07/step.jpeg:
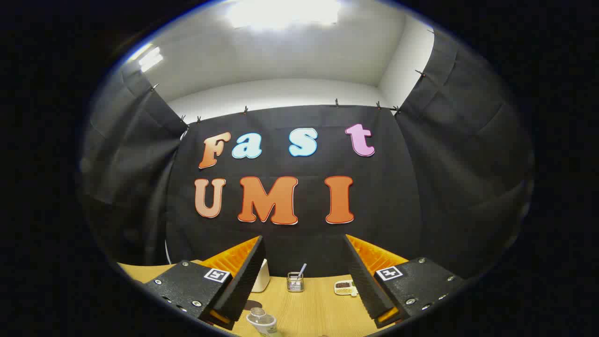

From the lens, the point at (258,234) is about 0.75 meters away.
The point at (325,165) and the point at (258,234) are 0.58 meters apart.
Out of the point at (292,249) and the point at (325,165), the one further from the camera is the point at (325,165).
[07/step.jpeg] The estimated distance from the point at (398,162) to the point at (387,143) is 0.17 meters.
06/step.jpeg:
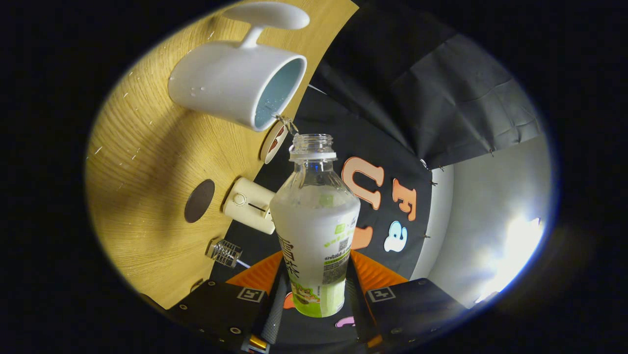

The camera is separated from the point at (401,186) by 1.06 meters.
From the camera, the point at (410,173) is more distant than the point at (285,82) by 1.08 meters.
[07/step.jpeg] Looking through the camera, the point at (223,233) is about 0.77 meters away.
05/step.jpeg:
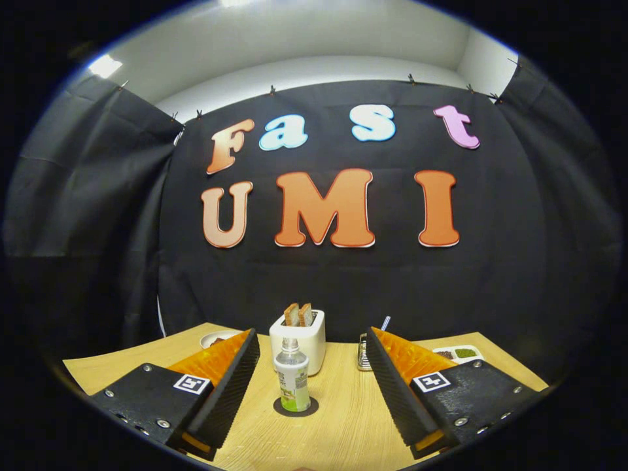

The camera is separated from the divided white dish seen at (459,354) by 0.41 meters.
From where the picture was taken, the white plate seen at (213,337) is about 0.55 meters away.
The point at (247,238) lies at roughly 0.80 meters from the camera.
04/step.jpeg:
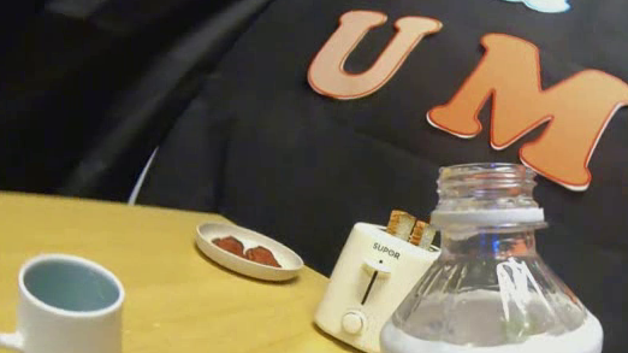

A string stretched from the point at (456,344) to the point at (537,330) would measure 0.02 meters.
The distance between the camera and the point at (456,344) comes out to 0.07 meters.
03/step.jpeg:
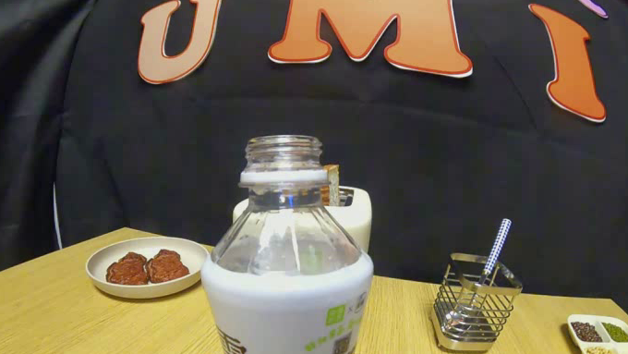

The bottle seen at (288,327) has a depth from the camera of 0.07 meters.
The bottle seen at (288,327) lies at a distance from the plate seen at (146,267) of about 0.34 meters.
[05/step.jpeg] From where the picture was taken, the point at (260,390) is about 0.32 meters away.
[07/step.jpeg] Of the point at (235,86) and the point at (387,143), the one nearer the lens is the point at (387,143).
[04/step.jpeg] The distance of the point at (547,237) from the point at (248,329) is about 0.51 meters.
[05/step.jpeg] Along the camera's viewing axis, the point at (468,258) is 0.57 meters out.
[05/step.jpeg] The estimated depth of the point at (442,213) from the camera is 0.61 meters.
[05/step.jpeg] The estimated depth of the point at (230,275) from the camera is 0.82 meters.
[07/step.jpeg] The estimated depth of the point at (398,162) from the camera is 0.85 meters.
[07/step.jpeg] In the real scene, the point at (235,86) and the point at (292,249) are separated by 2.75 meters, point to point.
